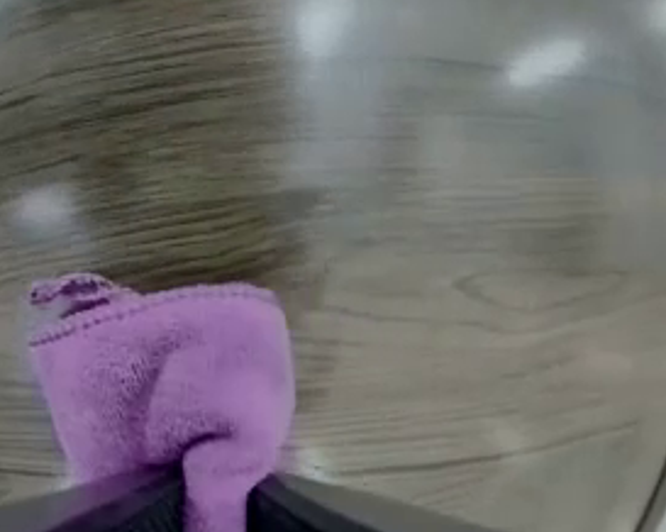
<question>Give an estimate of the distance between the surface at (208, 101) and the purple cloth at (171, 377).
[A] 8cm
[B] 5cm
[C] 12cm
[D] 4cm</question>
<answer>[A] 8cm</answer>
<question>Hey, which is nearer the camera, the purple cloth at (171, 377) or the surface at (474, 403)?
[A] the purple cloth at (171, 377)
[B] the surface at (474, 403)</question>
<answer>[A] the purple cloth at (171, 377)</answer>
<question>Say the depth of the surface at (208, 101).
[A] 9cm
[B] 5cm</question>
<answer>[A] 9cm</answer>
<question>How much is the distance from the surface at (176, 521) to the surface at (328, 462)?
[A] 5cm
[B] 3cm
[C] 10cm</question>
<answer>[A] 5cm</answer>
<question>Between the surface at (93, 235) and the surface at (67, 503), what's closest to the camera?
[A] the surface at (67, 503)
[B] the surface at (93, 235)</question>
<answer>[A] the surface at (67, 503)</answer>
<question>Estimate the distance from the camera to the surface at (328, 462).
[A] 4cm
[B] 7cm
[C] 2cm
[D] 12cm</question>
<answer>[D] 12cm</answer>
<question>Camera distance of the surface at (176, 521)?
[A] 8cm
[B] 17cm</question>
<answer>[A] 8cm</answer>
